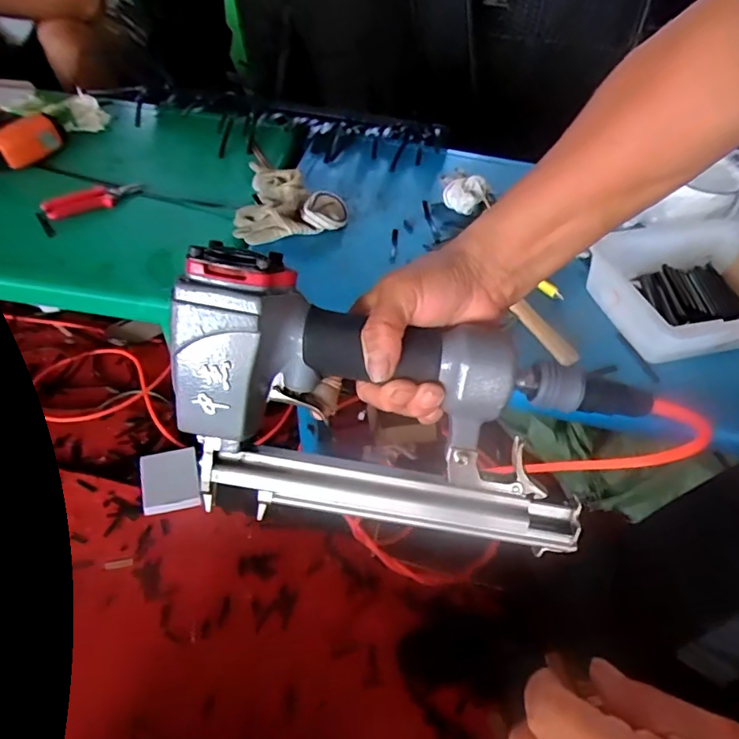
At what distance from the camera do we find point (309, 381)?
317 millimetres

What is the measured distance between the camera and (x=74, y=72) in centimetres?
136.9

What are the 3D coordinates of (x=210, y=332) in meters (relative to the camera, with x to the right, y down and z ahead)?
(-0.084, -0.020, 0.284)

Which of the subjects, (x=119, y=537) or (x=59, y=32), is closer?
(x=119, y=537)

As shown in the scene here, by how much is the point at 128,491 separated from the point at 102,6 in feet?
3.426

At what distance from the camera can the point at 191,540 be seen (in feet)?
3.213

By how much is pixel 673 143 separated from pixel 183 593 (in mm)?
963

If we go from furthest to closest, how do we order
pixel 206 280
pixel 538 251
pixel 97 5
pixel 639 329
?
pixel 97 5 → pixel 639 329 → pixel 538 251 → pixel 206 280

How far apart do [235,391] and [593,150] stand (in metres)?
0.243

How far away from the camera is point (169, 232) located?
2.670ft

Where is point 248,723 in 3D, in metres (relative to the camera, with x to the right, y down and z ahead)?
(-0.187, 0.547, 0.826)

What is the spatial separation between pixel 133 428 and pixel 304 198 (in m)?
0.648

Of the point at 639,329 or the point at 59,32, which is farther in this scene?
the point at 59,32

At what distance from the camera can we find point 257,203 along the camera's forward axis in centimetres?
86.0

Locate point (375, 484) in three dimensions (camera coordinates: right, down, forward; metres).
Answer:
(0.004, 0.073, 0.338)

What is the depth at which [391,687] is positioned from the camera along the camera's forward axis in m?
0.845

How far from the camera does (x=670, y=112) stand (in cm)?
28.4

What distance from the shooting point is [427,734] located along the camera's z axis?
31.86 inches

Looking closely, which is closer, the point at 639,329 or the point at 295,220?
the point at 639,329

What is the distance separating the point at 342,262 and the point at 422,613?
1.939 ft

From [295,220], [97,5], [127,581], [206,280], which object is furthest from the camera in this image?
[97,5]

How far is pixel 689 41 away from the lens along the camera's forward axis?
0.281m

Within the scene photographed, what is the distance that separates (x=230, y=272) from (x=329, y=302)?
53.8 centimetres
